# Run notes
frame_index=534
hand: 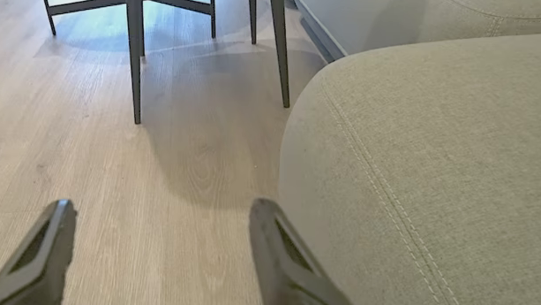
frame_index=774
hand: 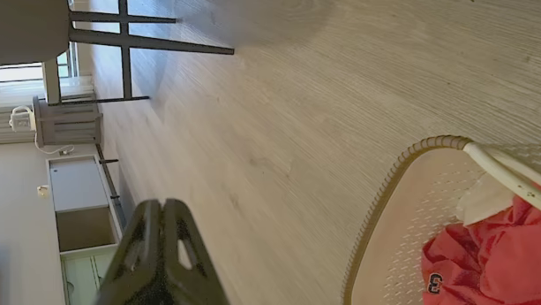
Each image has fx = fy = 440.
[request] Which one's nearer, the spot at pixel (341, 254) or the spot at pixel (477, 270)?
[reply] spot at pixel (477, 270)
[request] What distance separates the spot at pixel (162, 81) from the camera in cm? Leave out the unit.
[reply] 175.1
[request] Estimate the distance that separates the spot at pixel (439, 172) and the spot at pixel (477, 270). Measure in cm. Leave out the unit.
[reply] 13.3
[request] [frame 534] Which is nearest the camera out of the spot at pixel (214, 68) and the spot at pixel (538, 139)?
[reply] spot at pixel (538, 139)
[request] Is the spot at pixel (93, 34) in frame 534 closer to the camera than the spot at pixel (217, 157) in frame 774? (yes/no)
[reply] No.
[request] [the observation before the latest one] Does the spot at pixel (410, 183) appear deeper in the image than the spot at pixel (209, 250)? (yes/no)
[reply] No.
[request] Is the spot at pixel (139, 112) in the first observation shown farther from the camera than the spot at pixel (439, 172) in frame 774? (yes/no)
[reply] Yes.
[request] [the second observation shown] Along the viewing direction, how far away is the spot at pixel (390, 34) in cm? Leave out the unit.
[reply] 66.5
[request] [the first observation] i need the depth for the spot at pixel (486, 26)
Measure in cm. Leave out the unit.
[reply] 69.1
